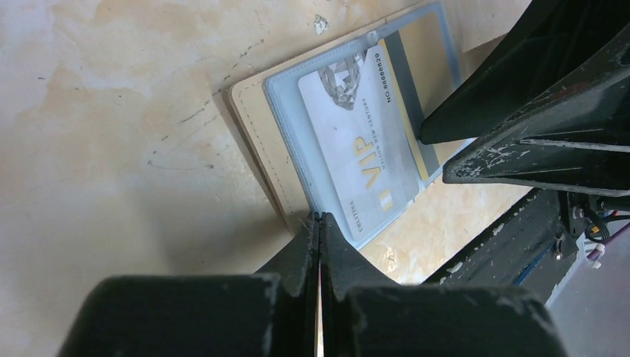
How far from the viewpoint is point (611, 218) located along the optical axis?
0.358 meters

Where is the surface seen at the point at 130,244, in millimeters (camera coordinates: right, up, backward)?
(-66, -23, -111)

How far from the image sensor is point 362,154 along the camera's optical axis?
0.530 feet

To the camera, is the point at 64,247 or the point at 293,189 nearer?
the point at 64,247

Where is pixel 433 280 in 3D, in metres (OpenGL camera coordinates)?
(0.077, -0.069, -0.217)

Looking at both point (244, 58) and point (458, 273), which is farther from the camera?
point (458, 273)

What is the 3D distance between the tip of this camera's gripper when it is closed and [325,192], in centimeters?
1.3

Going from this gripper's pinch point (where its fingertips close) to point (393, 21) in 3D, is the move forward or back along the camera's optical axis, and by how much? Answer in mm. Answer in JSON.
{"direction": "forward", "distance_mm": 22}

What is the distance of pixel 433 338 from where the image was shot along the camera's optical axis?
2.9 centimetres

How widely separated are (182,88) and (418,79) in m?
0.129

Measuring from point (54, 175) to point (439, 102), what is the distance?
191mm

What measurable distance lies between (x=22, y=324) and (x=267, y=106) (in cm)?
10.7

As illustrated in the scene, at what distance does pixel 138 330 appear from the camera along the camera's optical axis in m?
0.030

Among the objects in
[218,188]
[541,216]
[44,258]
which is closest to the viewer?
[44,258]

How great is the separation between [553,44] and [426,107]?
66 millimetres

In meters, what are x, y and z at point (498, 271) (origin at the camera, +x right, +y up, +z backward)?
(0.149, -0.077, -0.267)

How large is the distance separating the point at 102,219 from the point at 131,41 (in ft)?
0.199

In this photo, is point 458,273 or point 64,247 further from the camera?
point 458,273

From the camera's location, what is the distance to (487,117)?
6.95 inches

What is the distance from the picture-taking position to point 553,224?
327 mm

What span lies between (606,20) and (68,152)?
0.222 metres

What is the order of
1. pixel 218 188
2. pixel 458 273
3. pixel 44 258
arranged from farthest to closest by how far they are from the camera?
pixel 458 273
pixel 218 188
pixel 44 258

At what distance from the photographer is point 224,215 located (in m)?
0.130

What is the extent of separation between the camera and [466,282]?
0.239 m

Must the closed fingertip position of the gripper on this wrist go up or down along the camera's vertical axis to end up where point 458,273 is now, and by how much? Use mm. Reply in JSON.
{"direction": "down", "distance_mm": 50}

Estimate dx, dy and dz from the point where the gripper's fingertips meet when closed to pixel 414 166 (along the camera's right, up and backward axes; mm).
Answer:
(55, 26, -37)

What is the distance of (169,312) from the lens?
31 mm
